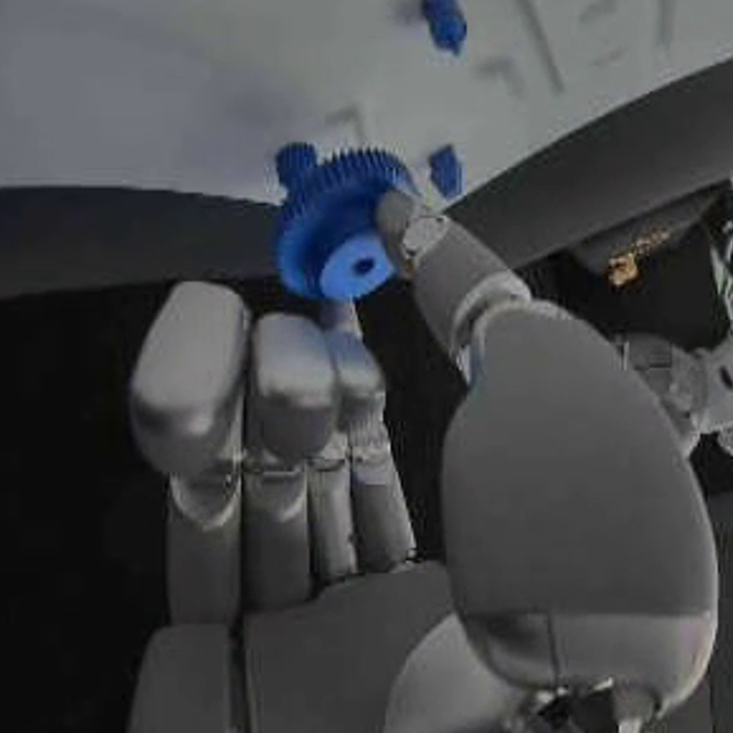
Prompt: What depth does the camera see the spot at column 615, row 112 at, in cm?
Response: 18.0 cm

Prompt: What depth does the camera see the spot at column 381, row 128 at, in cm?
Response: 16.2 cm

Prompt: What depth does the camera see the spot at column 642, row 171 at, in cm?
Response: 28.0 cm

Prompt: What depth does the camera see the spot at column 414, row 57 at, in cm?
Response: 12.2 cm

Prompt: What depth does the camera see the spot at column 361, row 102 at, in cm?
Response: 14.1 cm

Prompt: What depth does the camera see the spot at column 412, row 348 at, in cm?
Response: 97.9 cm

